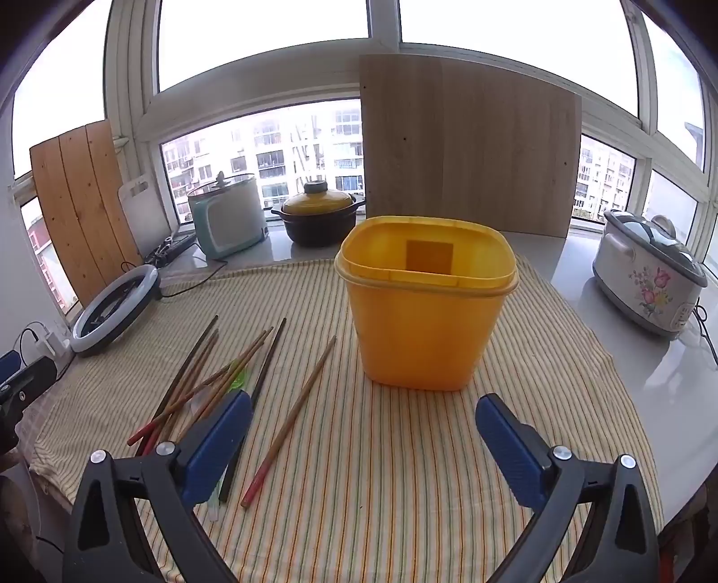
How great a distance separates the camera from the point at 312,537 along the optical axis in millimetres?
162

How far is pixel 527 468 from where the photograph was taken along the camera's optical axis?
0.062 meters

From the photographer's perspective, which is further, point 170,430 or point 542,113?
point 542,113

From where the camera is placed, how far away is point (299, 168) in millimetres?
638

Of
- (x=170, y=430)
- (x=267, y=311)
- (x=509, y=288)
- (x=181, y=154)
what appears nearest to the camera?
(x=509, y=288)

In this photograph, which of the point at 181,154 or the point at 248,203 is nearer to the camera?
the point at 248,203

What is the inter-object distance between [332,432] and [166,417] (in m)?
0.190

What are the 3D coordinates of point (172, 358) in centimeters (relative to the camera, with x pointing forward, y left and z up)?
(31.3, 26.0, -6.5)

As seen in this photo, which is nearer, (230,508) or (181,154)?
(230,508)

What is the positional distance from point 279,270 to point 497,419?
0.443m

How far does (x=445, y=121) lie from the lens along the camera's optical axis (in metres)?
0.463

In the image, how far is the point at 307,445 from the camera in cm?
22.9

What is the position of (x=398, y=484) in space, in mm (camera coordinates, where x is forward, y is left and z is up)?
(197, -31, -144)

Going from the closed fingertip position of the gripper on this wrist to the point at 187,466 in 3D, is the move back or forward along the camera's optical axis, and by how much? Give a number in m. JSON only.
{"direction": "back", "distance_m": 0.073}

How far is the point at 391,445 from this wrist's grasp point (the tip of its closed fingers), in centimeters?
13.1

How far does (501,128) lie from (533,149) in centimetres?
9.5

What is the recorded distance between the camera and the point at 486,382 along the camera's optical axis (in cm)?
27.1

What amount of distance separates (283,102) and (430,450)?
72.1 cm

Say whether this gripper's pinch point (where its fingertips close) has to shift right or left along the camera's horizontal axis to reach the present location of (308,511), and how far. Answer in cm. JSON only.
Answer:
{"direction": "left", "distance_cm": 4.4}

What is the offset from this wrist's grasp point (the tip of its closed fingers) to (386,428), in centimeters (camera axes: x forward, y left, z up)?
(11.2, -2.2, -7.2)

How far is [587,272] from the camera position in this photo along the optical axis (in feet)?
1.469

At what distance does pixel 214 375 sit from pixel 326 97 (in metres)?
0.616

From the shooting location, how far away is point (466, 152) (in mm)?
500

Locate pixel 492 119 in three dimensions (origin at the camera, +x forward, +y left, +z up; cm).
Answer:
(44.5, -28.7, 42.0)

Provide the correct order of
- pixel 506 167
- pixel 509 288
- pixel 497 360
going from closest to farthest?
pixel 509 288
pixel 497 360
pixel 506 167

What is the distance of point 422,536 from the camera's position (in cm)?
15.8

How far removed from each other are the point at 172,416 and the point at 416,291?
28.8 cm
